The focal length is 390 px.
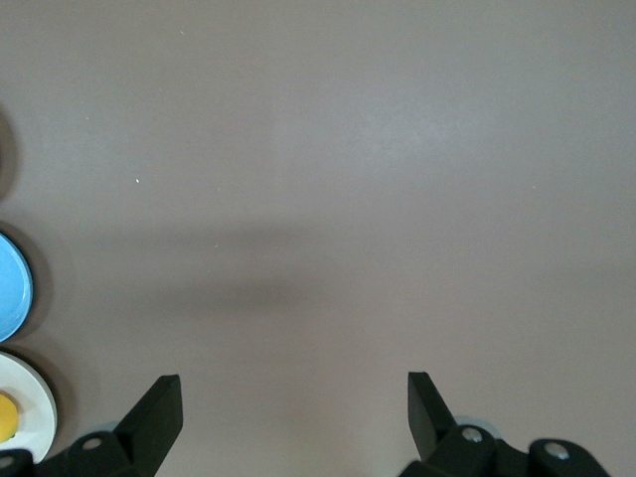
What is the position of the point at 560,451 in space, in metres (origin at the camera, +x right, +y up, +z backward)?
(0.059, -0.052, -0.094)

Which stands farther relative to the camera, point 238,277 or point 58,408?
point 58,408

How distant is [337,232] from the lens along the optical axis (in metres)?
0.55

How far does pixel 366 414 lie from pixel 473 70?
0.53 metres

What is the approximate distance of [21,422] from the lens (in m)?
0.60

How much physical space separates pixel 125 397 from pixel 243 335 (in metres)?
0.22

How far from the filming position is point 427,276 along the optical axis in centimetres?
56.0

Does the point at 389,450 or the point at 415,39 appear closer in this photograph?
the point at 415,39

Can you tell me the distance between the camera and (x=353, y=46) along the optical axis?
1.669 ft

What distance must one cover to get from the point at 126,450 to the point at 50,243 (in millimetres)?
576

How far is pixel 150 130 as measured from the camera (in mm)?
535

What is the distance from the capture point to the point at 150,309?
0.58 meters

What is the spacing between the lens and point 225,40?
0.51 m

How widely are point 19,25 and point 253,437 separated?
684 mm

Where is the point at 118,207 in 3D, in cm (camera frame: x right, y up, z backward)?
(-29.3, 4.8, -55.5)

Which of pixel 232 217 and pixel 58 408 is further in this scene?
pixel 58 408

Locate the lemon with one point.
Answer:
(5, 415)

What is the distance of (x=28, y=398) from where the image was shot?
58.9 cm
